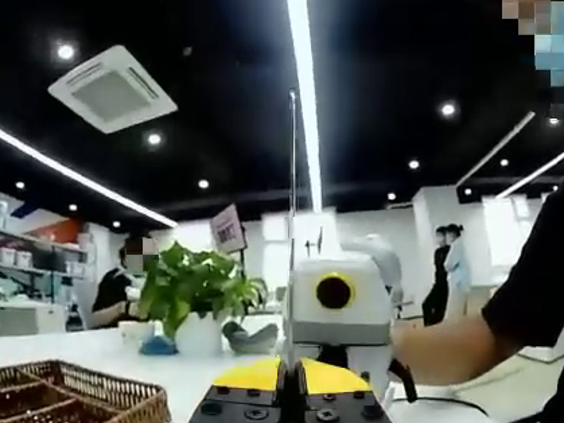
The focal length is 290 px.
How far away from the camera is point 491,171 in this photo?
3.885 m

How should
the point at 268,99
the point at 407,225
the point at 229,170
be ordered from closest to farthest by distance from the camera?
the point at 268,99
the point at 229,170
the point at 407,225

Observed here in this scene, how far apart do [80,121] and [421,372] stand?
3.513 metres

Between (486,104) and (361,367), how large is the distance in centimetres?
355.6

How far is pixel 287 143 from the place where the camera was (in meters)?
3.462

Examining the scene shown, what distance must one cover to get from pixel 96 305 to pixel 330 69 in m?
2.606

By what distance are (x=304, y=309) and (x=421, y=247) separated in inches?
195.31

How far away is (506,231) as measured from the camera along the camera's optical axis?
12.783 feet

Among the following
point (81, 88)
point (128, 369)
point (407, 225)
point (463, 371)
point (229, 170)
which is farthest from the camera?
point (407, 225)

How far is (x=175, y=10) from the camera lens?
1.585 meters

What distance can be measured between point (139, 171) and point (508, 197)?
6.373 m

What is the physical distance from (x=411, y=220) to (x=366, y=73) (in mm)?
3266

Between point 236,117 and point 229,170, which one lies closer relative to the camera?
point 236,117

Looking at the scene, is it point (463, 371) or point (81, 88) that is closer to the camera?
point (463, 371)

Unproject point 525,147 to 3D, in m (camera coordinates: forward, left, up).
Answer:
(3.091, -3.733, 1.037)

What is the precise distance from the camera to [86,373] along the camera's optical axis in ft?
1.007

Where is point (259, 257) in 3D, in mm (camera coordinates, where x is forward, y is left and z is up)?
(4936, 403, -816)

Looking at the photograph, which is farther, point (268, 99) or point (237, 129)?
point (237, 129)

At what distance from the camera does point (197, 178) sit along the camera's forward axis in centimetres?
415.8

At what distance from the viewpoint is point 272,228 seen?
16.787 ft

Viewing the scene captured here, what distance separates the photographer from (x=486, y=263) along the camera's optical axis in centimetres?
376.7

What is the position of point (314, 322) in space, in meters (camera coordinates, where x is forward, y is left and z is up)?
(0.182, -0.022, -0.076)

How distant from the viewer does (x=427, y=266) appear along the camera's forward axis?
13.989 ft
